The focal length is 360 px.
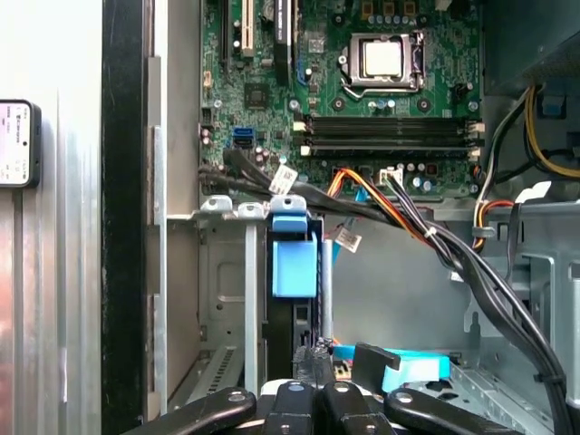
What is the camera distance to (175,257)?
0.842ft

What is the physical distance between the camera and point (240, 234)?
0.32 m

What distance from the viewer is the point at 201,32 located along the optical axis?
0.31 m

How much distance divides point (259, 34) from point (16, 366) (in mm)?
375

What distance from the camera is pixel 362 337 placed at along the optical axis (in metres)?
0.33

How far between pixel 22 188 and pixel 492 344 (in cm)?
43.9

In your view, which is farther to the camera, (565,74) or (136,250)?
(565,74)

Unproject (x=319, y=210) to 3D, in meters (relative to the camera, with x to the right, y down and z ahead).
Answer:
(0.021, -0.008, 0.257)

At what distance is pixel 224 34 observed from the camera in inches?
11.90

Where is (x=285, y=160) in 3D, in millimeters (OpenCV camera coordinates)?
(-4, -51, 304)

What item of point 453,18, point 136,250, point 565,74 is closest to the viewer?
point 136,250

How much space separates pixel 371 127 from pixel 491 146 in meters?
0.11

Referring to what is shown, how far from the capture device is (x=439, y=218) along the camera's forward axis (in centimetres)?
31.8

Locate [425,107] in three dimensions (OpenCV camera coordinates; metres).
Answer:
(0.118, -0.100, 0.311)

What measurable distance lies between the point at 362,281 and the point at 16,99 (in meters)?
0.35

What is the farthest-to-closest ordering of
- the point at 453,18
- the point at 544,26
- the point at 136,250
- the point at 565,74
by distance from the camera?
the point at 453,18, the point at 565,74, the point at 544,26, the point at 136,250

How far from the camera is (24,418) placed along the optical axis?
0.33 metres

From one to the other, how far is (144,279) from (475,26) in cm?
33.9

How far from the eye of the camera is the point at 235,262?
325 millimetres

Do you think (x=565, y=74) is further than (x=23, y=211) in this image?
No

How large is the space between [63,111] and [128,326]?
0.27 m

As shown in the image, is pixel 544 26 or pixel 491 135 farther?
pixel 491 135

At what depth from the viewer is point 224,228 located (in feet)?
1.06
